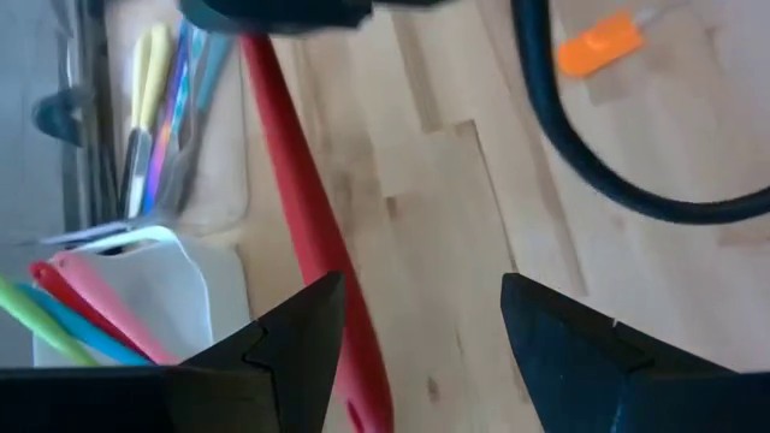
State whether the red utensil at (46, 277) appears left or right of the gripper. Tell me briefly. The red utensil at (46, 277)? left.
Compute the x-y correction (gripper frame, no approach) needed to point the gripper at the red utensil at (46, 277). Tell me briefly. Move 27.1 centimeters to the left and 8.6 centimeters down.
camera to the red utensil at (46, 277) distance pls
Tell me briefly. Looks like 29.3 centimeters.
